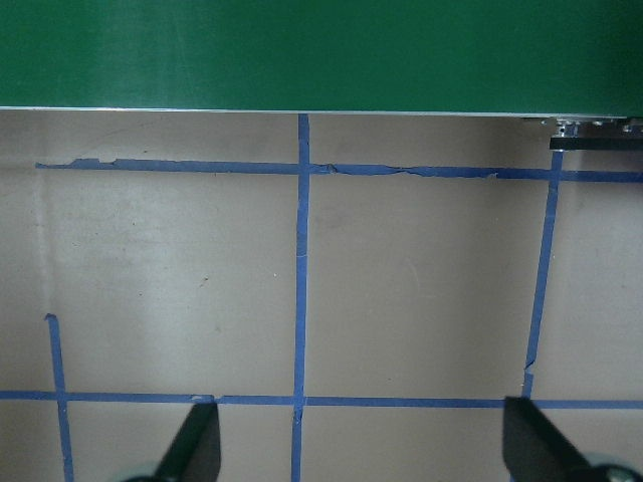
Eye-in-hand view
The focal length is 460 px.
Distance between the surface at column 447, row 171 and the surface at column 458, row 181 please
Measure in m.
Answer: 0.014 m.
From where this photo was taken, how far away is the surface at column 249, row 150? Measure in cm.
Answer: 42.6 cm.
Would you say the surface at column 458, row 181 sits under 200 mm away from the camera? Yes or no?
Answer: No.
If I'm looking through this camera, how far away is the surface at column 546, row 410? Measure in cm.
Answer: 48.4 cm.
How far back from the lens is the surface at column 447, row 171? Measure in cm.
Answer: 43.1 cm.
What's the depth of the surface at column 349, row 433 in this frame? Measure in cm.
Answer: 48.7 cm.
